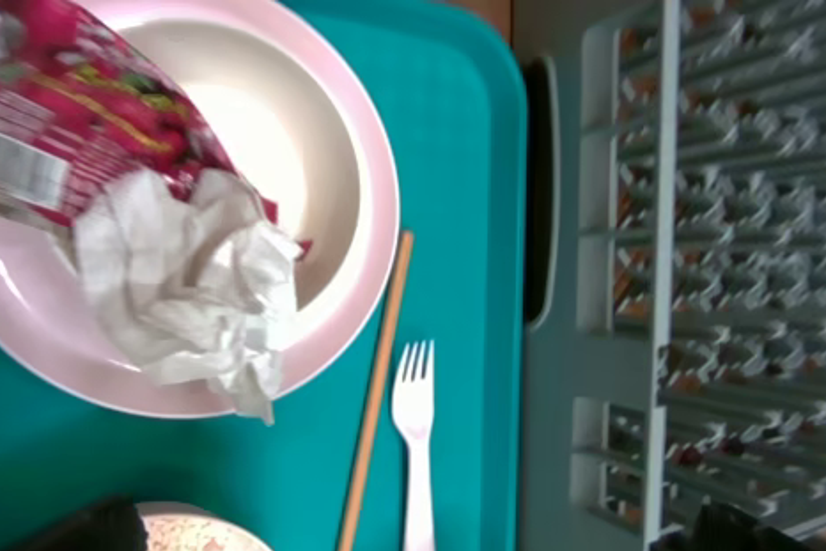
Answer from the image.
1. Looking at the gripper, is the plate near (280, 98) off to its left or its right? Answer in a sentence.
In this image, the plate near (280, 98) sits on the gripper's left.
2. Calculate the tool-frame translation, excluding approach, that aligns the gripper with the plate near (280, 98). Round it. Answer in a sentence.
The in-plane displacement from the gripper axis to the plate near (280, 98) amounts to 6 cm left and 5 cm up.
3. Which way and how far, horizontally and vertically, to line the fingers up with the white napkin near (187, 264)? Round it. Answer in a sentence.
Pointing the fingers straight at the white napkin calls for a shift of 8 cm left and 0 cm up.
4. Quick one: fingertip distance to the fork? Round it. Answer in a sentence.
The fork sits 22 cm from the gripper's fingertips.
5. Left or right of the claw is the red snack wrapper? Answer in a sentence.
Relative to the gripper, the red snack wrapper is on the left.
